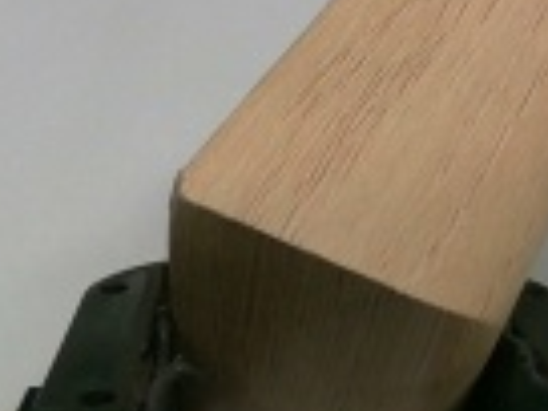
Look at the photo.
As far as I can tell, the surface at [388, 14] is ten centimetres from the camera.
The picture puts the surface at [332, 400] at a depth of eight centimetres.
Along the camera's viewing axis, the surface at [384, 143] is eight centimetres out.
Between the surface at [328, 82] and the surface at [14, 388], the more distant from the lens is the surface at [14, 388].
